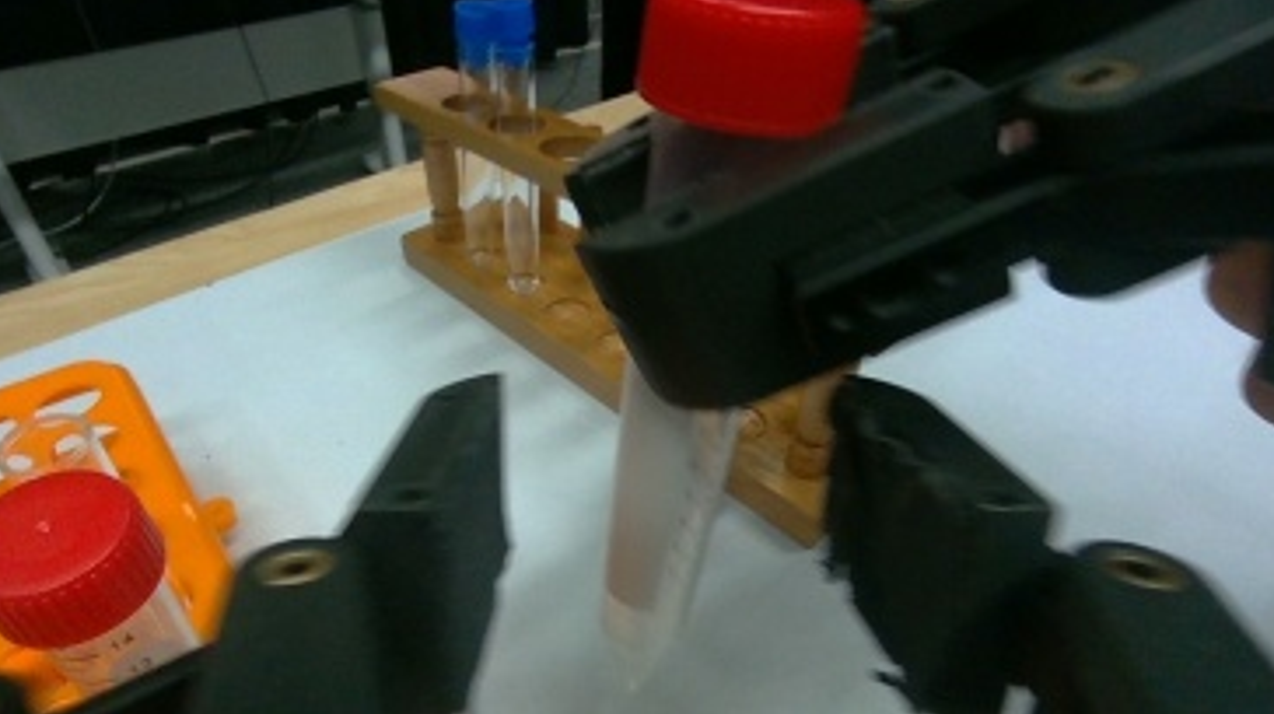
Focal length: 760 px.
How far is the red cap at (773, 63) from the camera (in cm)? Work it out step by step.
True span: about 2.0 cm
Opposite edges: (642, 63), (855, 63)
Span in pixels = 855 - 642 = 213 px
Distance from the camera = focal length * true span / span in pixels = 760 * 2.0 / 213 = 7.1 cm
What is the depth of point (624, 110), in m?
0.57
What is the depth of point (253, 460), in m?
0.27
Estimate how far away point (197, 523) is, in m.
0.19
